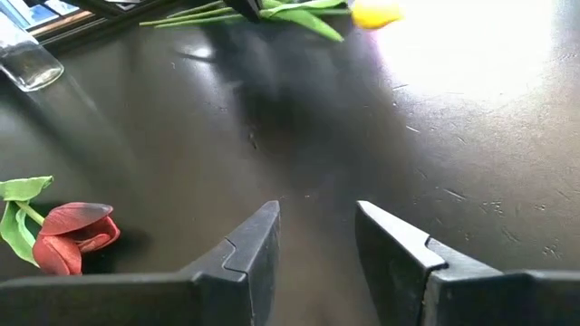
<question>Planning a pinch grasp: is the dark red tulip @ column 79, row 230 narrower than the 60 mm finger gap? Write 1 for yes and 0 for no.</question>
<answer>1</answer>
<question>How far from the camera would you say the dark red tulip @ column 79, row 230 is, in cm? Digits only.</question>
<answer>18.5</answer>
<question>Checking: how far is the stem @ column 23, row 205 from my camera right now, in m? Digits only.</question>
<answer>0.220</answer>
